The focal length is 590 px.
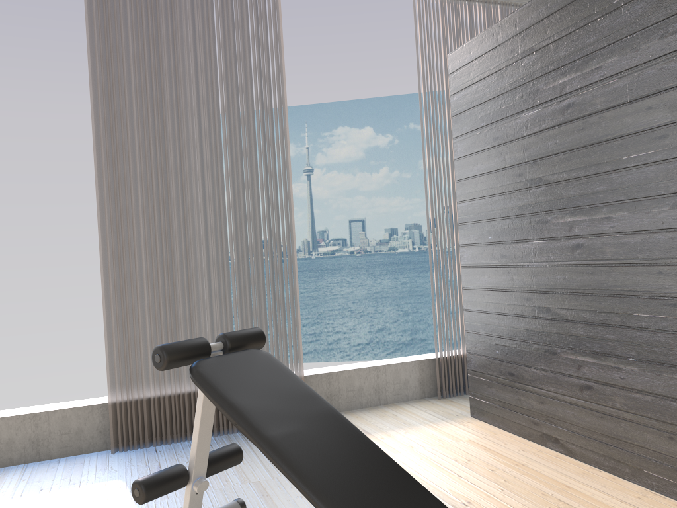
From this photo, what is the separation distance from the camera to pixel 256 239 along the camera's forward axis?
3.54 m

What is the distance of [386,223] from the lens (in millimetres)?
32721

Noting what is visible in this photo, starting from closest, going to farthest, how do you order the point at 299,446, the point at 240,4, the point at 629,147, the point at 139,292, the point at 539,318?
the point at 299,446, the point at 629,147, the point at 539,318, the point at 139,292, the point at 240,4

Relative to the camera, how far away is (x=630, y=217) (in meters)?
2.31

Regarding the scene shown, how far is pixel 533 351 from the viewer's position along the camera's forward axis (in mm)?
2894

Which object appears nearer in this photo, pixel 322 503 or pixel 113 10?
pixel 322 503

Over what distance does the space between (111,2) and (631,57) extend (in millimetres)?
2666

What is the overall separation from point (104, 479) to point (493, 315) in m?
2.13

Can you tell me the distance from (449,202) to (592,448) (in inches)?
74.4

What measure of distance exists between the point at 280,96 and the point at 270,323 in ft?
4.54

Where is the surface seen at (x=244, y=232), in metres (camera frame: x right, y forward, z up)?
(-0.55, 3.48, 0.13)

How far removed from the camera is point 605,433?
249cm

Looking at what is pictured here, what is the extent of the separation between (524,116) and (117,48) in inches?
87.3

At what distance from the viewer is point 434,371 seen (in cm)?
399

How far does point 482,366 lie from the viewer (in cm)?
331

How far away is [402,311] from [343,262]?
4.30 meters

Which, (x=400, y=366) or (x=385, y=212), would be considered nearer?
(x=400, y=366)

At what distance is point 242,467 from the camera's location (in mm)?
2842

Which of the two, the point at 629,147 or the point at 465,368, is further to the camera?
the point at 465,368

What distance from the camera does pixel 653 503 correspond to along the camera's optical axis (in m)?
2.18

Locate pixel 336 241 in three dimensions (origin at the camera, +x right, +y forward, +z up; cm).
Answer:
(-13, 3318, 69)

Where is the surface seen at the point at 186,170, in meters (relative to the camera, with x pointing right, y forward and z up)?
(-0.87, 3.37, 0.48)

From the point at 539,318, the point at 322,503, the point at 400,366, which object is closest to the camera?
the point at 322,503
